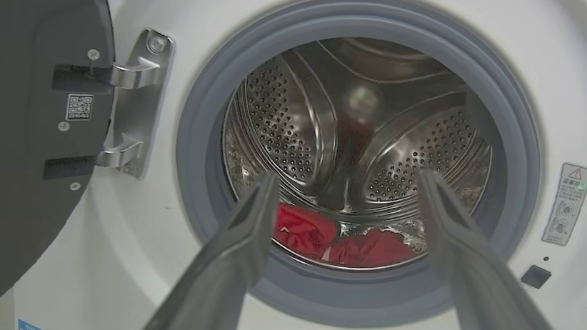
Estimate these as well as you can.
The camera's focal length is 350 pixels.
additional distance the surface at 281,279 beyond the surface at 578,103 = 7 inches.
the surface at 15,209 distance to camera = 12 inches.
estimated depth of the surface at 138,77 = 12 inches.
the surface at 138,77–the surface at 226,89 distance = 3 inches.
